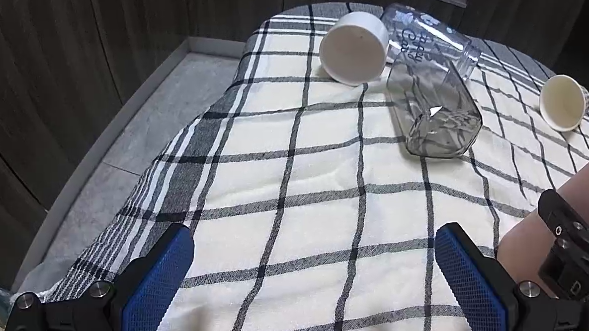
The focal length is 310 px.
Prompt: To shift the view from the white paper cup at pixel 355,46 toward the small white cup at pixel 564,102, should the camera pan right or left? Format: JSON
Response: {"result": "right"}

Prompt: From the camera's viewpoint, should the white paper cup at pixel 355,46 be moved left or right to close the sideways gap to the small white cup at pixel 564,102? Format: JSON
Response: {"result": "right"}

